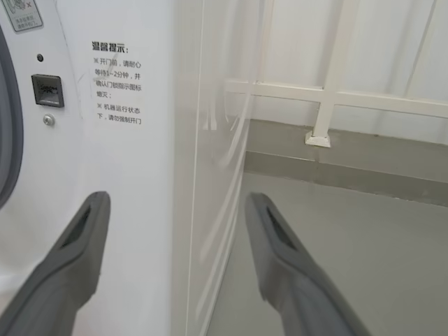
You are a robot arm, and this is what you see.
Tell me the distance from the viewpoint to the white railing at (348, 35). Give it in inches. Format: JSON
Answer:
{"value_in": 36.6}
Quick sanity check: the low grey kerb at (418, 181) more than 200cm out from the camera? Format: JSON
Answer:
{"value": false}
